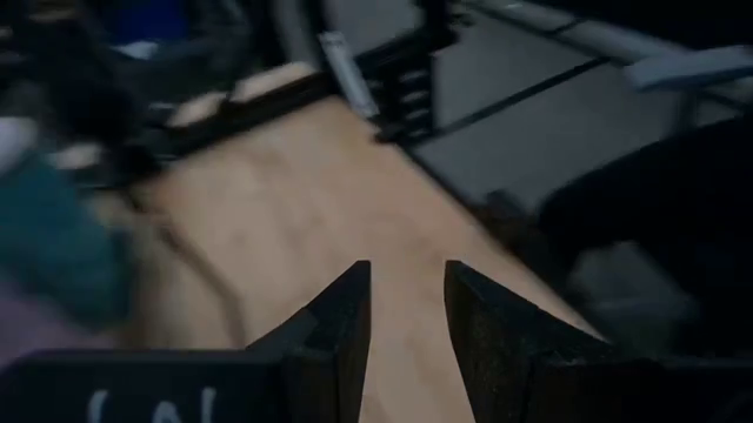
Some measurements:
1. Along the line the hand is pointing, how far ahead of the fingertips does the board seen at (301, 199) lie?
40 centimeters more.
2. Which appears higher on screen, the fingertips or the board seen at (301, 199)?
The board seen at (301, 199) is higher in the frame.
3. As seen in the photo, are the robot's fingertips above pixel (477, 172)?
No.
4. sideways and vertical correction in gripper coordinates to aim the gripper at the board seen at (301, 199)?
It's 12 centimeters to the left and 10 centimeters down in the gripper's frame.
